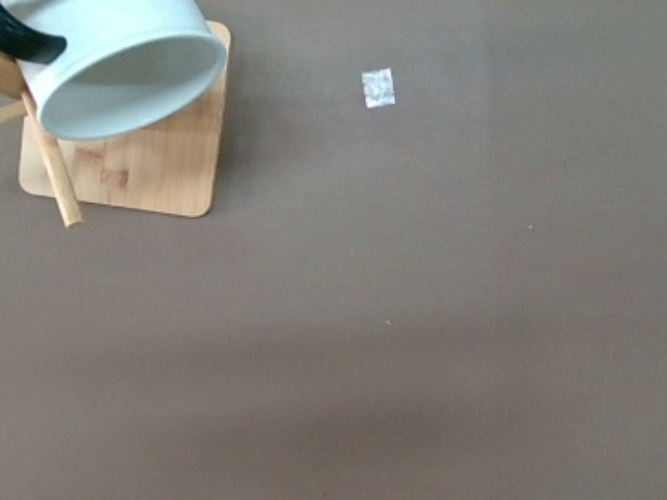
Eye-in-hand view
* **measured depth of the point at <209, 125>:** 0.59 metres
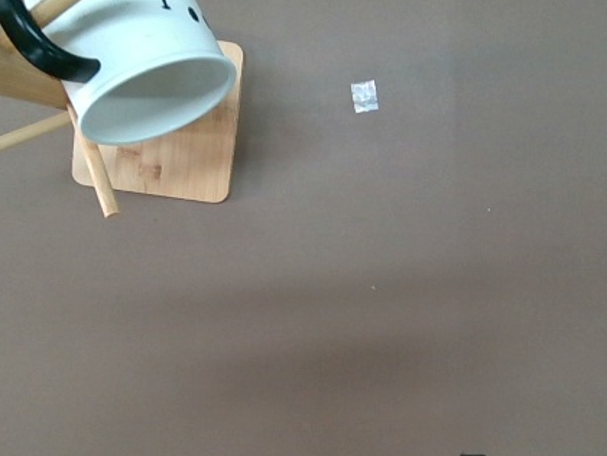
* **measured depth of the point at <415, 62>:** 0.57 metres
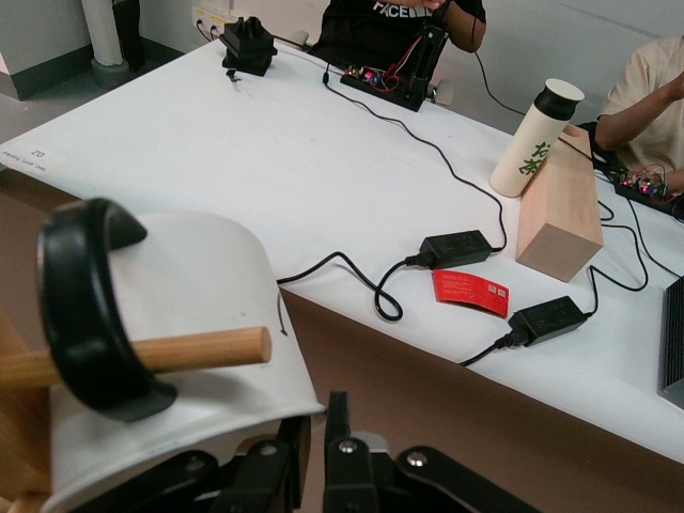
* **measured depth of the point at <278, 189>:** 0.67 metres
